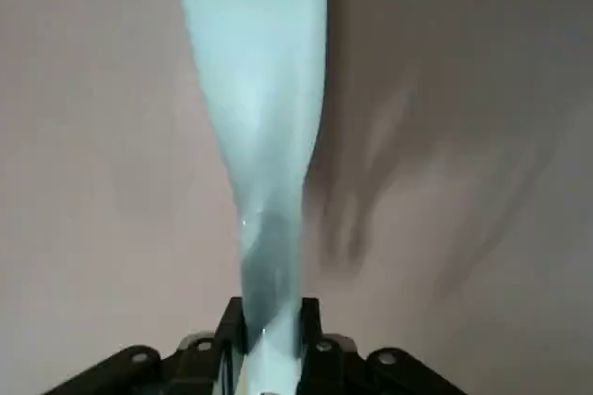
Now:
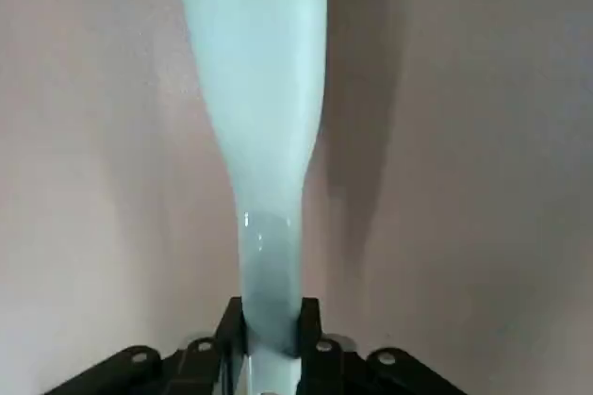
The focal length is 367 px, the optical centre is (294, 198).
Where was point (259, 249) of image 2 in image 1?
moved
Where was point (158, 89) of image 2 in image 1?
out of view
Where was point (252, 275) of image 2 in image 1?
moved
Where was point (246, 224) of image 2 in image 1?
moved
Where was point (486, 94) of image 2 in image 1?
out of view
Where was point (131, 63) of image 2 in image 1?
out of view
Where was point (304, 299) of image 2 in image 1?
on the gripper
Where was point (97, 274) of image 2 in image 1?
[447, 308]
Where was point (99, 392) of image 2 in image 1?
on the gripper
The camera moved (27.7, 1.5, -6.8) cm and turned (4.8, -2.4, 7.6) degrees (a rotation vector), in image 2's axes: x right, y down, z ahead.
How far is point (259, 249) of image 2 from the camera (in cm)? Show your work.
In image 1: it moved, so can't triangulate
Depth by eye ≈ 12.3 cm
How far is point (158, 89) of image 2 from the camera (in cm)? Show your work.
In image 1: out of view, so can't triangulate
Depth by eye ≈ 21.1 cm
